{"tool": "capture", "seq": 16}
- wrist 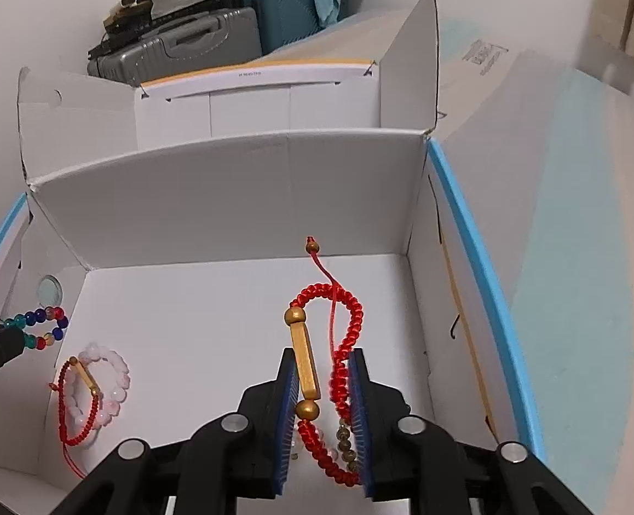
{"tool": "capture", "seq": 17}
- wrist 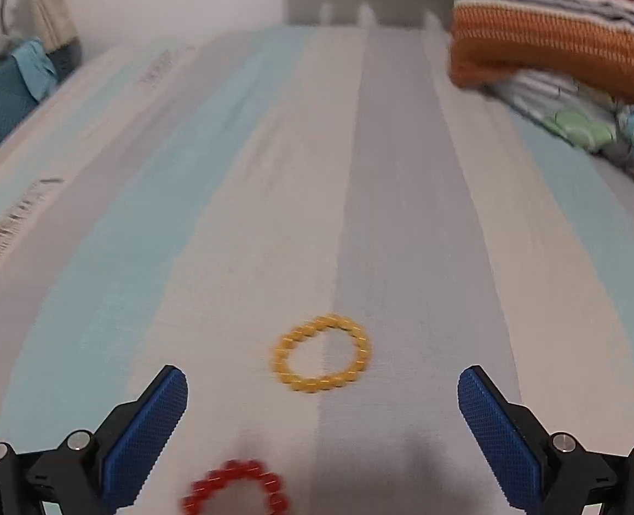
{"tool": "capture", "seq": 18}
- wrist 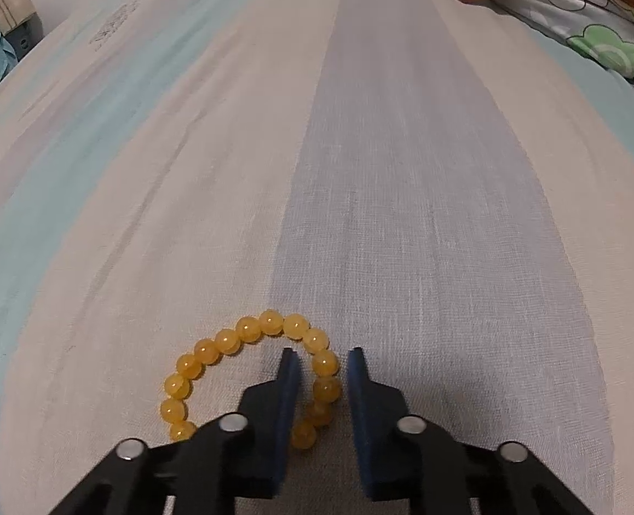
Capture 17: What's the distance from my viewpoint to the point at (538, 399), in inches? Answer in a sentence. The point at (538, 399) sits about 8 in away.
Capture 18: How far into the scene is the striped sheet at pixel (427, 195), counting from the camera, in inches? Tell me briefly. Roughly 6 in.
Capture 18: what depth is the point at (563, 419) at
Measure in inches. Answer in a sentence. It's about 4 in away.
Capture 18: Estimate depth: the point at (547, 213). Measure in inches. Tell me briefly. Maybe 6 in.
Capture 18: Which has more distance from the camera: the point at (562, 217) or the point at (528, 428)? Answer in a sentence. The more distant is the point at (562, 217).
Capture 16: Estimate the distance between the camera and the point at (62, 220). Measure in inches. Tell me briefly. 10 in, roughly.
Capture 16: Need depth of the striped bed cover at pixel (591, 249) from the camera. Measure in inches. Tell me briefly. 11 in, roughly.
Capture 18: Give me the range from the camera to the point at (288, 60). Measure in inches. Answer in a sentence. It's roughly 11 in from the lens.
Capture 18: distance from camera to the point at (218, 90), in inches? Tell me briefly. 10 in, roughly.
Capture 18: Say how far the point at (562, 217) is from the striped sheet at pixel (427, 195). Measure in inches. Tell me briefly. Roughly 3 in.
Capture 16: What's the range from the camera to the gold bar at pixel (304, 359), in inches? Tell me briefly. Looks like 5 in.
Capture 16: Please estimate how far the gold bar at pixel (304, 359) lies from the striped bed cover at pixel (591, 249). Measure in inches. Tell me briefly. Looks like 14 in.
